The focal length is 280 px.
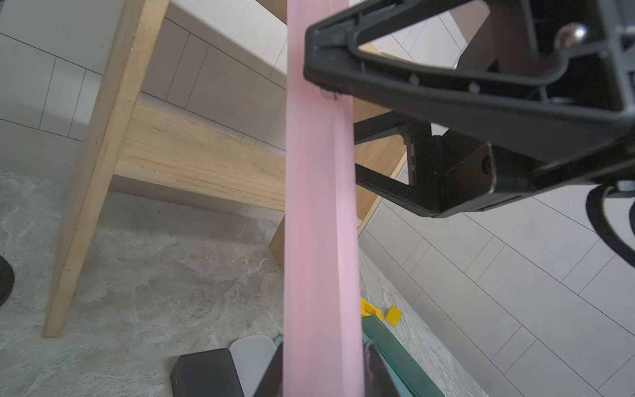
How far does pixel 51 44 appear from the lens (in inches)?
17.77

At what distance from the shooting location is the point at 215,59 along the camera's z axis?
56.3 cm

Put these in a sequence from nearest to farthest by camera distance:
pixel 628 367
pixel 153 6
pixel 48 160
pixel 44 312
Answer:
pixel 153 6
pixel 44 312
pixel 48 160
pixel 628 367

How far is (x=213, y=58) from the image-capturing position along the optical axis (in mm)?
560

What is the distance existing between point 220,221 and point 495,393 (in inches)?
31.08

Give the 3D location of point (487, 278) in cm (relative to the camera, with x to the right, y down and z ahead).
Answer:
(46.6, 20.3, 75.3)

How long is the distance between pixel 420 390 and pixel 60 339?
0.517 metres

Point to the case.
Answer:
(317, 233)

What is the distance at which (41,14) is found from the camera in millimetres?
430

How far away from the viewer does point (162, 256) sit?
0.473 metres

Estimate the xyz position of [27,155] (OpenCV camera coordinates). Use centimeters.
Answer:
(-48.9, -7.1, 50.2)

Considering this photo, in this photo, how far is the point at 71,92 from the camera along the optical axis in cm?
49.1

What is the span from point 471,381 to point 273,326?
1.669ft

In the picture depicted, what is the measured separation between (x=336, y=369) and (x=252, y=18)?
620 millimetres

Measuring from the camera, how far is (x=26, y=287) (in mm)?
338

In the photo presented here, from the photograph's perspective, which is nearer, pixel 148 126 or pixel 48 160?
pixel 148 126

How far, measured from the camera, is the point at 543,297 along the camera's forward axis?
2.197 ft

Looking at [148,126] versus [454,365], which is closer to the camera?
[148,126]
